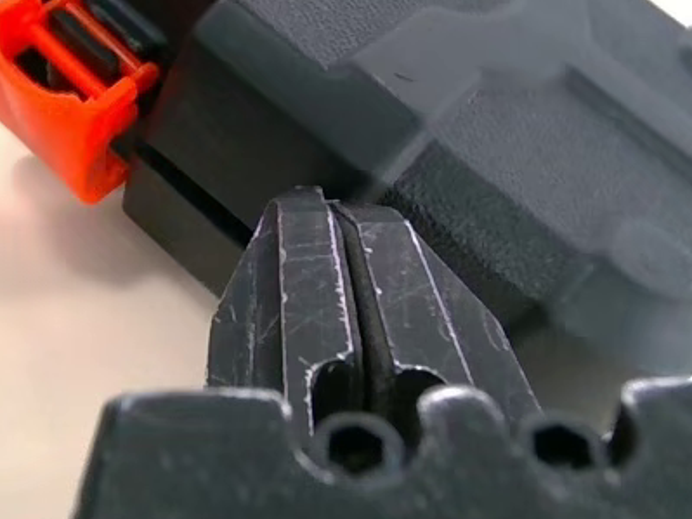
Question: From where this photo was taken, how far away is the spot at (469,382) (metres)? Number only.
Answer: 0.063

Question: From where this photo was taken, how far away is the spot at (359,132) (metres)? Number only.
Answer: 0.104

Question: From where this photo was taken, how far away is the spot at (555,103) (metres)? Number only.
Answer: 0.129

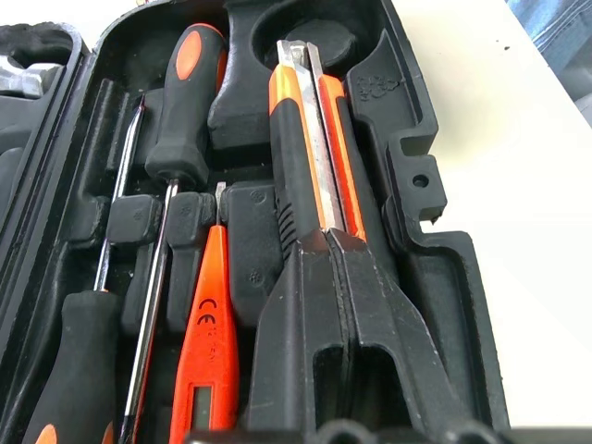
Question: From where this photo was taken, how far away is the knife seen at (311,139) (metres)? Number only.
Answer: 0.116

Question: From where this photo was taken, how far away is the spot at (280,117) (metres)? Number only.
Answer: 0.120

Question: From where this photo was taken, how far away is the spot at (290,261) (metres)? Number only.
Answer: 0.081

